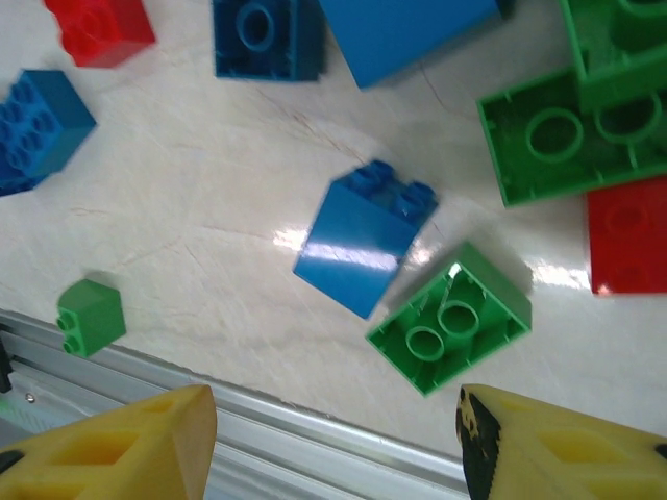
Can you see whether the spot at pixel (289, 340) or the blue brick seen at (360, 245) is farther from the camera?
The spot at pixel (289, 340)
Out of the spot at pixel (210, 282) and the spot at pixel (415, 35), which is closer in?
The spot at pixel (415, 35)
Based on this photo, what's the distance between the spot at pixel (415, 35) and the spot at pixel (276, 94)?
7.0 cm
what is distance of the spot at pixel (168, 458) to the camera
6.9 cm
At what distance from the camera does the spot at pixel (94, 374) appear?
29.1 cm
Estimate, in the real 3D scene, the distance from the spot at pixel (168, 458) to the blue brick seen at (360, 245).
8.1 cm
Compute the depth of the spot at pixel (293, 229) in camera coordinates.
17.7 cm
